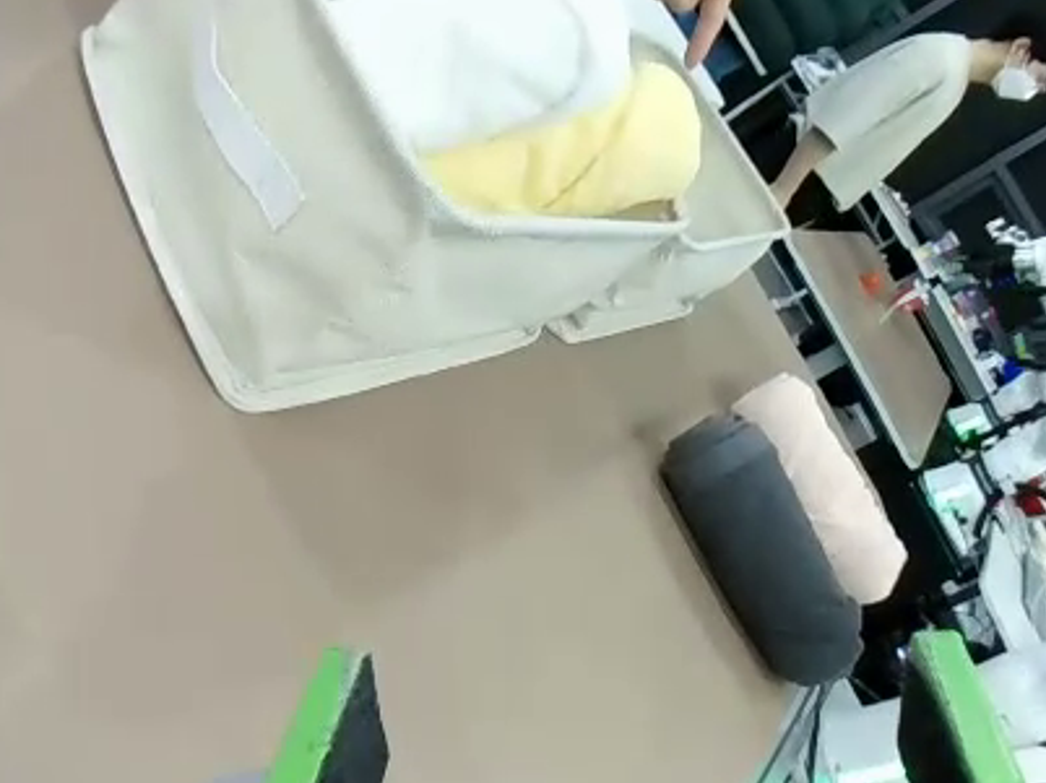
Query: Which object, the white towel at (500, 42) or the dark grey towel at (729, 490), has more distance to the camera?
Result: dark grey towel
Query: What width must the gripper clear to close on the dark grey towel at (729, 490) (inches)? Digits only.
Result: 3.0
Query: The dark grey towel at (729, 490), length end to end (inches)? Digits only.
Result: 8.0
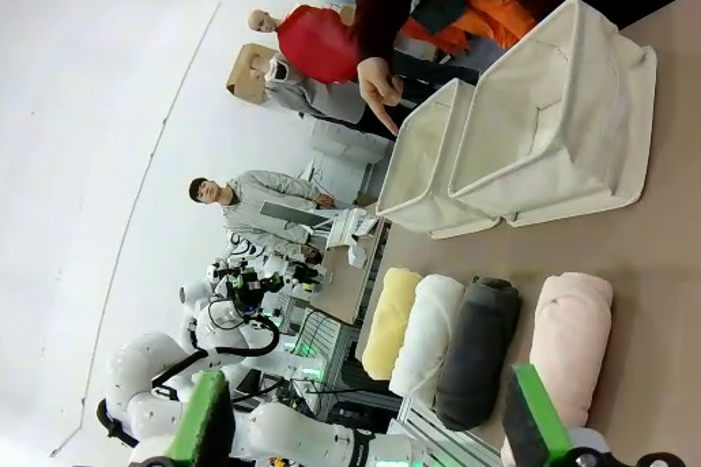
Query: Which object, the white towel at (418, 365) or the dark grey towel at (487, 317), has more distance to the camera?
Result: white towel
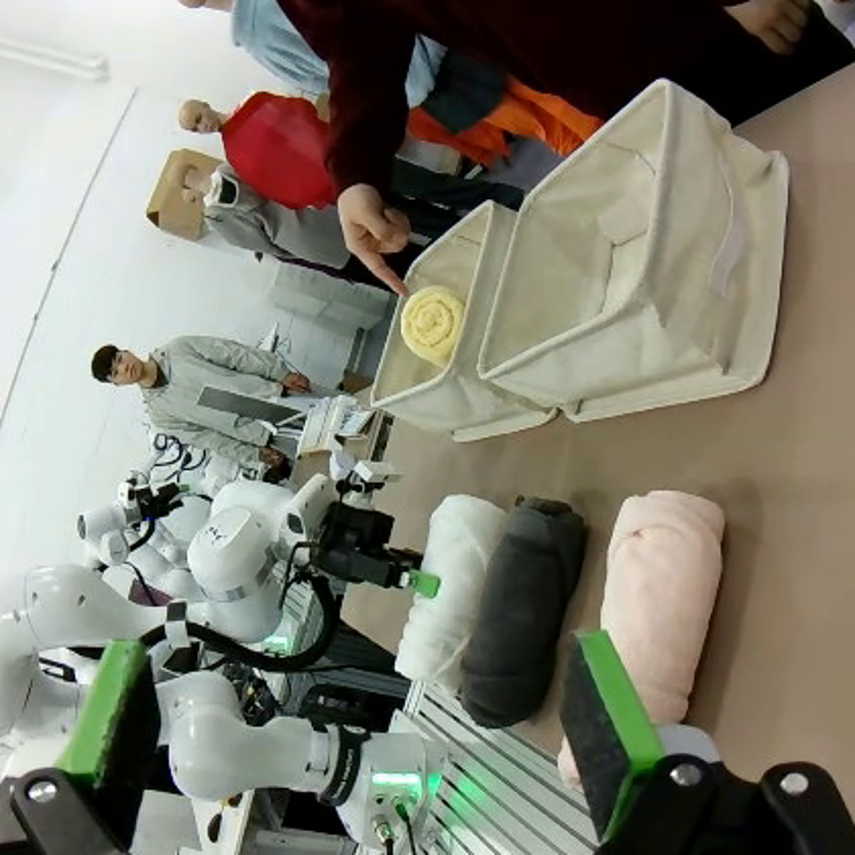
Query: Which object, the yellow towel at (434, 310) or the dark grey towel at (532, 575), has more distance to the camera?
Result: yellow towel
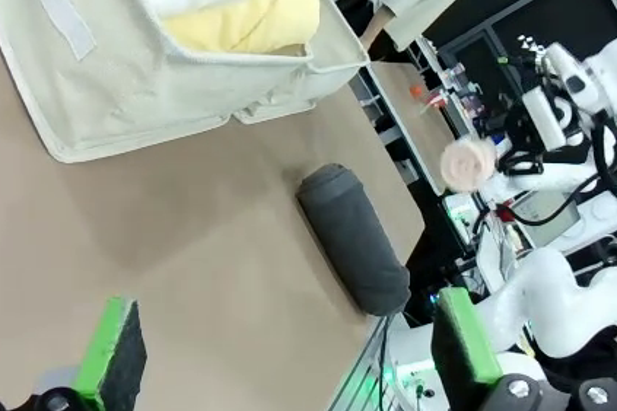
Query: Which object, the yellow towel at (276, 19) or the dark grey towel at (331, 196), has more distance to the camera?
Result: dark grey towel
